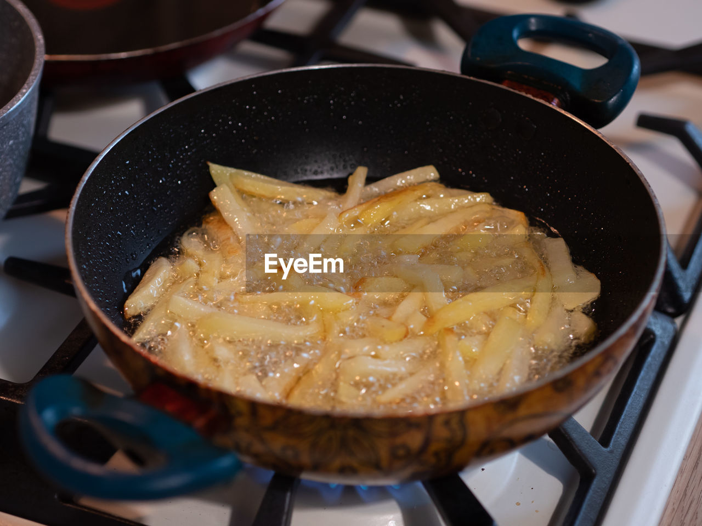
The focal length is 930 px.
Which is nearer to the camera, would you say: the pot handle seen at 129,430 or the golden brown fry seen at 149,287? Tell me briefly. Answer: Should be the pot handle.
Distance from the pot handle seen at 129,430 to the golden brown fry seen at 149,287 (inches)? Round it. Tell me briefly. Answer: 5 inches or so.
